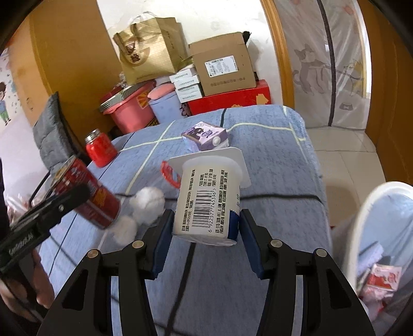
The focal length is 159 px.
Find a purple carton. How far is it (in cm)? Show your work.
Location: (206, 136)
Edge pixels: (187, 138), (226, 132)
Span in the image = sqrt((226 - 187)^2 + (138 - 132)^2) = 39 px
True span ≈ 6.5 cm
Distance = focal length * true span / span in the image = 159 * 6.5 / 39 = 26.5 cm
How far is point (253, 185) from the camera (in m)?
0.191
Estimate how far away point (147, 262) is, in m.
0.066
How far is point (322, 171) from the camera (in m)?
0.756
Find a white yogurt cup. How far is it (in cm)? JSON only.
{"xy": [209, 199], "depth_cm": 10.0}
